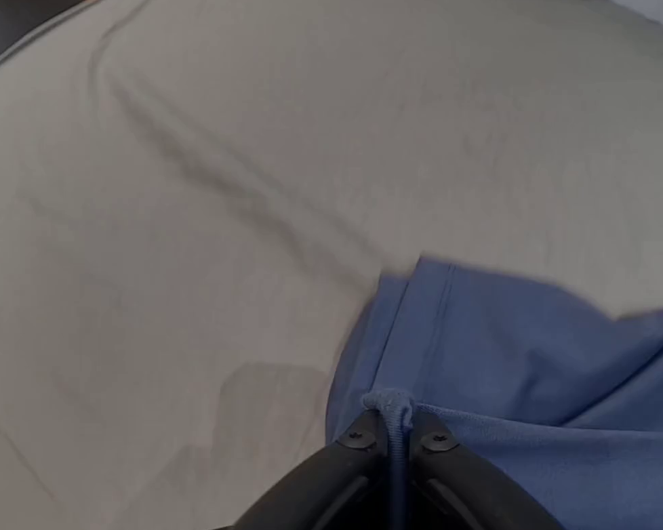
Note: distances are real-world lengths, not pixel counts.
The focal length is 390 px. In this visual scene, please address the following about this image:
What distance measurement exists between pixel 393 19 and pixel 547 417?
1.590ft

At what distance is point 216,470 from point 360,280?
0.384 ft

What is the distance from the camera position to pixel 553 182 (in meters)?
0.256

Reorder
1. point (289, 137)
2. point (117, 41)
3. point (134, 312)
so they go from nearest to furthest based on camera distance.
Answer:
point (134, 312) → point (289, 137) → point (117, 41)

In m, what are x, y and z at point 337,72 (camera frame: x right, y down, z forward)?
(0.000, -0.179, 0.334)

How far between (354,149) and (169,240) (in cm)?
14.0

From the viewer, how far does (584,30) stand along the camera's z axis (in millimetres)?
511

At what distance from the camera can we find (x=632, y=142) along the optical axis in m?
0.298

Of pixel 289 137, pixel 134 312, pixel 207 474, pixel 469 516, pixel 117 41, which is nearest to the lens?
pixel 469 516

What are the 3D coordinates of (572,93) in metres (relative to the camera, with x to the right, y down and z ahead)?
(0.266, -0.196, 0.347)

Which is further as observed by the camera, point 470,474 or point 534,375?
point 534,375

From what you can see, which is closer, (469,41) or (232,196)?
(232,196)

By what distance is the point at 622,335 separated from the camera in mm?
169

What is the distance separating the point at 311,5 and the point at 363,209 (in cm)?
39.2

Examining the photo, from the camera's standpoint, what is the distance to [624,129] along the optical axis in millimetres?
314

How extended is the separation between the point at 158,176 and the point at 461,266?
0.205 metres

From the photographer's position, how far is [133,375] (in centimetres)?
17.2

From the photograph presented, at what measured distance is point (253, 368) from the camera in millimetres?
176

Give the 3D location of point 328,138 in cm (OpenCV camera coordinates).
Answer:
(-0.4, -9.2, 27.4)

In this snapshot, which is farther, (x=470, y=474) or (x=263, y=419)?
(x=263, y=419)

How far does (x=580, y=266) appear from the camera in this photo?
210 millimetres

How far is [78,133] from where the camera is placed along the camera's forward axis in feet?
0.923

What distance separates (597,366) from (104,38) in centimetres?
61.6
